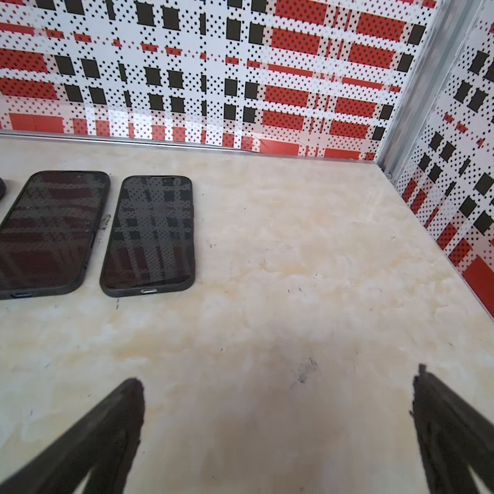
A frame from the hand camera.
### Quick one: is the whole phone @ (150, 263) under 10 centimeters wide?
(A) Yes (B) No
(A) Yes

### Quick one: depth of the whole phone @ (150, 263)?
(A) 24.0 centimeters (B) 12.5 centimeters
(A) 24.0 centimeters

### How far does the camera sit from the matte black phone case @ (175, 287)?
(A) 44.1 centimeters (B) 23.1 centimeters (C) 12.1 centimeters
(B) 23.1 centimeters

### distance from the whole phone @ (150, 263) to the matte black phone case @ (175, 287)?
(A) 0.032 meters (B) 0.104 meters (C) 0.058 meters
(A) 0.032 meters

